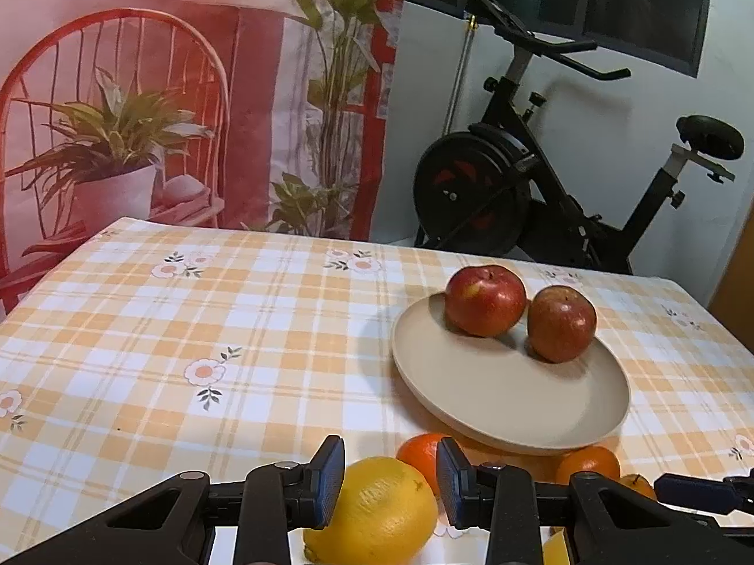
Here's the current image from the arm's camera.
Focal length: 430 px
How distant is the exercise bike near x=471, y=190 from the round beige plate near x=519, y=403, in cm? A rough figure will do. Somewhere around 124 centimeters.
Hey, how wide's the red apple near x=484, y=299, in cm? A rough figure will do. It measures about 7 centimeters.
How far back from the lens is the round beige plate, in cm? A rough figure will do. The camera is 31 centimeters from the round beige plate.
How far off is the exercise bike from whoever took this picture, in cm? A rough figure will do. Depth: 139 centimeters.
